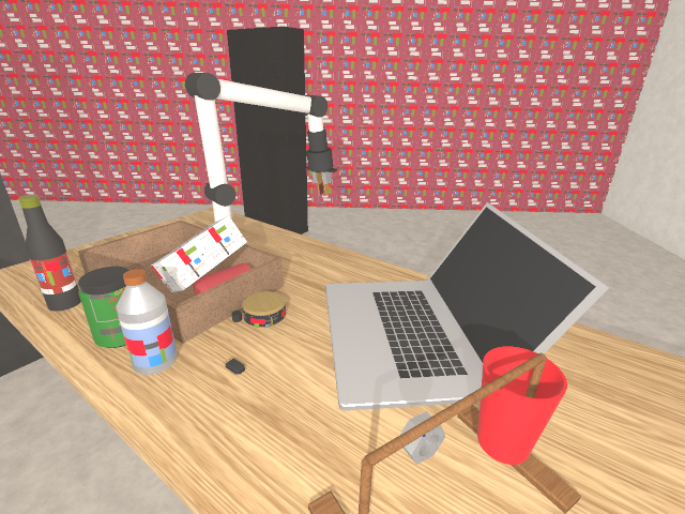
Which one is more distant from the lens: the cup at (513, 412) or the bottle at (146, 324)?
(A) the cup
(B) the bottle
(B) the bottle
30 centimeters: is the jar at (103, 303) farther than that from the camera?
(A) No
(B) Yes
(B) Yes
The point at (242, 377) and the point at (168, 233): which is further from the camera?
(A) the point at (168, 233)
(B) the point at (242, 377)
(A) the point at (168, 233)
